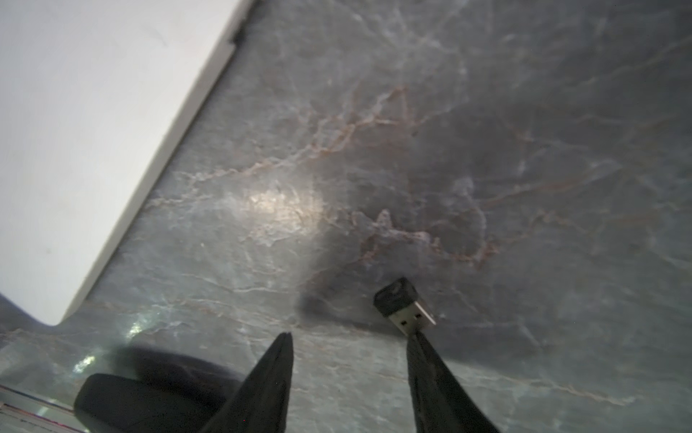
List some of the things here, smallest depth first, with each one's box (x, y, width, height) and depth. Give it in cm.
1. black plastic object: [373, 277, 46, 40], 8.5 cm
2. black plastic object: [74, 374, 140, 59], 11.8 cm

